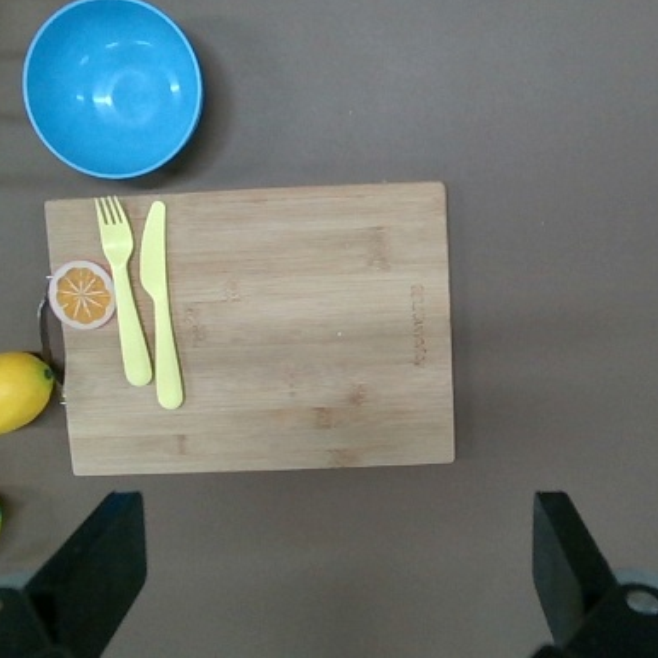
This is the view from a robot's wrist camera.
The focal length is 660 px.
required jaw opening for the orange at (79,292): 2.1 inches
